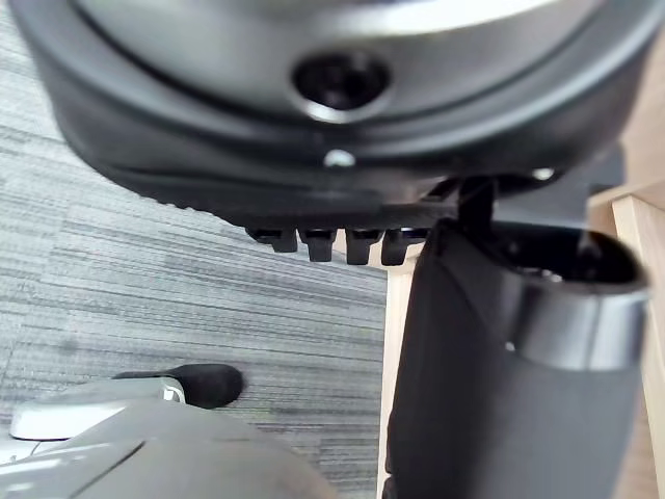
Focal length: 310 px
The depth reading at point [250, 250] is 598 mm.
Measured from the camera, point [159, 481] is 104 mm away.
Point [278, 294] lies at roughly 610 mm from the camera.
